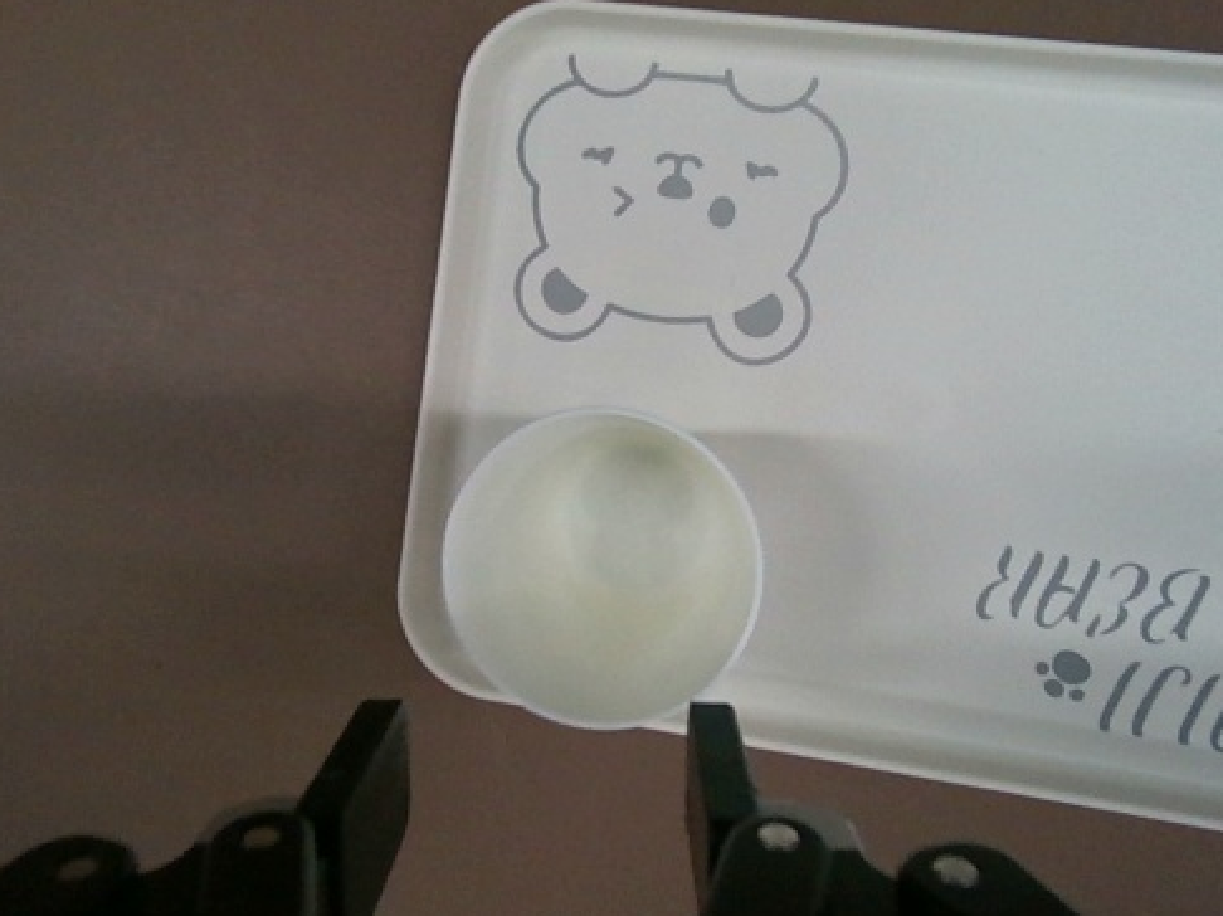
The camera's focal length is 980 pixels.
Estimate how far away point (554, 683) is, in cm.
24.6
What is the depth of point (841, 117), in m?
0.300
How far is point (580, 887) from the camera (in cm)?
32.3
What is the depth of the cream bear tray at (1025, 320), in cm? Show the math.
Actual size ~ 22.3 cm
Edge pixels: (894, 769), (956, 37)
Apparent size = sqrt((956 - 894)**2 + (769 - 37)**2) = 735 px
Distance from the camera = focal length * actual size / apparent size = 980 * 22.3 / 735 = 29.7 cm
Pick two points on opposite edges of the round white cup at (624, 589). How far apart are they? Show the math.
Actual size ~ 7.6 cm
Edge pixels: (489, 454), (713, 678)
Apparent size = sqrt((713 - 489)**2 + (678 - 454)**2) = 317 px
